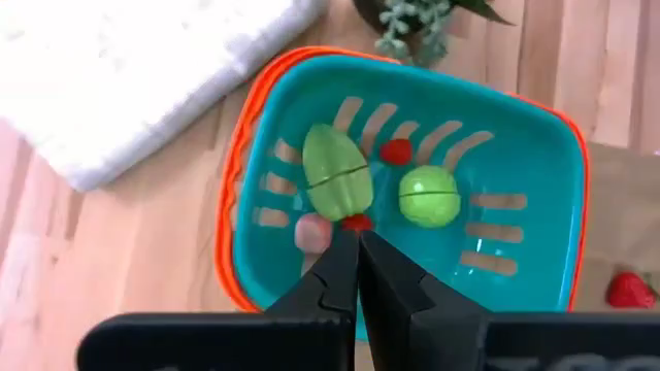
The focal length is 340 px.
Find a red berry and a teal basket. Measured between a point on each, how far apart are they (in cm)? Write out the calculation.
Red berry: at (397, 148), depth: about 28.2 cm
Teal basket: at (502, 254), depth: about 27.3 cm
Gap across the image: about 12.2 cm
Depth gap = 28.2 - 27.3 = 0.9 cm
Distance = sqrt(gap across the image^2 + depth gap^2) = sqrt(12.2^2 + 0.9^2) = 12.2 cm
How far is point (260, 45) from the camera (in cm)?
26.3
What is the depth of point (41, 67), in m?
0.238
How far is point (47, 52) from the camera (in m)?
0.238
